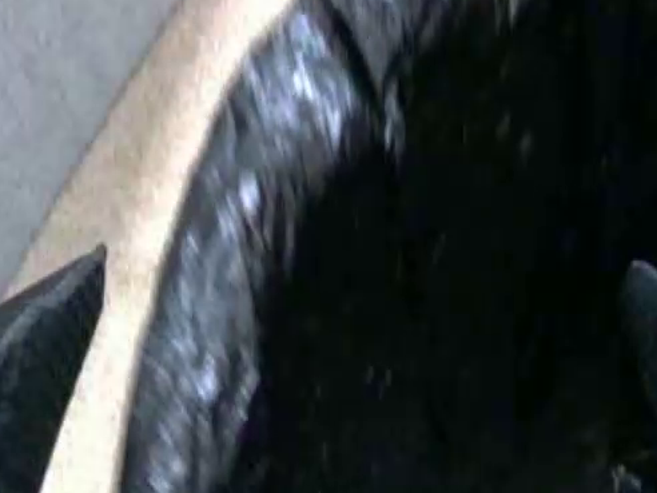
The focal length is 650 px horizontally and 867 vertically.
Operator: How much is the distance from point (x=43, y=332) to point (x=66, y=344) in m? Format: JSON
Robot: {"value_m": 0.008}
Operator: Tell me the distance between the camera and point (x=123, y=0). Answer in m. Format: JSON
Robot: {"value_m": 0.445}
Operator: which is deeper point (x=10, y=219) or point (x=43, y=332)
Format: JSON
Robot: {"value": "point (x=10, y=219)"}
